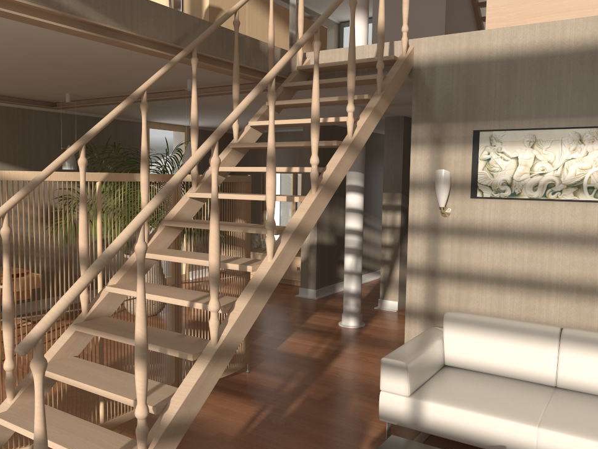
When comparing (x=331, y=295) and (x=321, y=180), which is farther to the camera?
(x=331, y=295)

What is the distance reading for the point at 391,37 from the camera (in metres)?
8.10

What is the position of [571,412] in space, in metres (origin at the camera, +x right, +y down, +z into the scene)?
(1.46, 1.01, 2.94)

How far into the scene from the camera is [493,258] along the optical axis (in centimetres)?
395

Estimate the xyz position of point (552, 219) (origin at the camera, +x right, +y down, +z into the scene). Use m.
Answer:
(1.73, -0.04, 3.72)

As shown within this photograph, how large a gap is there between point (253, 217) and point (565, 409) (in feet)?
22.4

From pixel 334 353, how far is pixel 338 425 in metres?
1.49

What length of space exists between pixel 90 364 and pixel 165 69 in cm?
176

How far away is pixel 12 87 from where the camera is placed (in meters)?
5.47

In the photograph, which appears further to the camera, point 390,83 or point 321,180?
point 390,83

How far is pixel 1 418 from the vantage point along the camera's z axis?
2541 millimetres

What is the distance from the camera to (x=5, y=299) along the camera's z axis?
2.61 m

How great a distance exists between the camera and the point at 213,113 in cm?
671

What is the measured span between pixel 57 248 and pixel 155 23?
167 inches

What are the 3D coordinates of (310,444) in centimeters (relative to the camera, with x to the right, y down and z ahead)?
(7, 135, 337)

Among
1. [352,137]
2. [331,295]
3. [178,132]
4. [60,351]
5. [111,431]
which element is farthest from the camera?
[178,132]

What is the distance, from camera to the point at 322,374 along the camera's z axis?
459 cm

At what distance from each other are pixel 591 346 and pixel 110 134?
621 centimetres

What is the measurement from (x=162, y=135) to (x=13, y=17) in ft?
17.8

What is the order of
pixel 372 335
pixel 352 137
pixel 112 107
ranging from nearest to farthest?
pixel 352 137 < pixel 372 335 < pixel 112 107

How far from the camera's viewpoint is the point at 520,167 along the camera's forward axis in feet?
12.5

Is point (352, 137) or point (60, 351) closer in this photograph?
point (60, 351)

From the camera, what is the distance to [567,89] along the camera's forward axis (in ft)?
11.9
